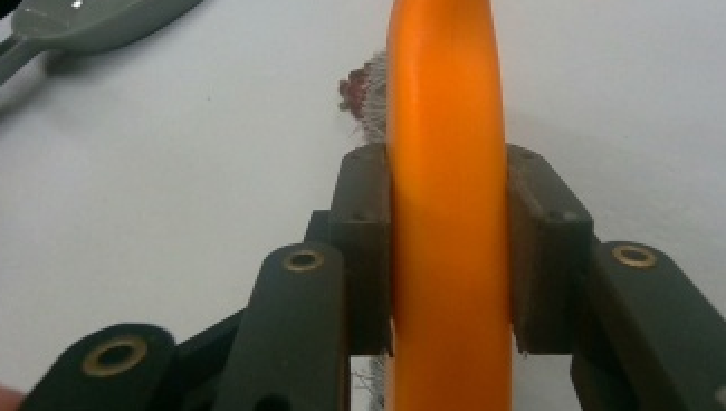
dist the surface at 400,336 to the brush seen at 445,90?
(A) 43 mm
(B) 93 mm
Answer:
A
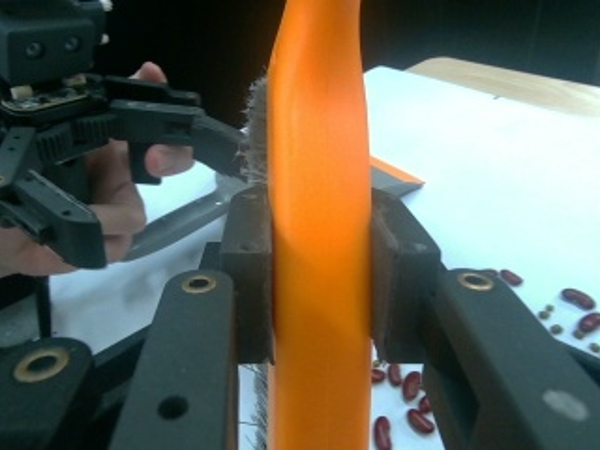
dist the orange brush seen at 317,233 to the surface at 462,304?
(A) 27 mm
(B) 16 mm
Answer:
A
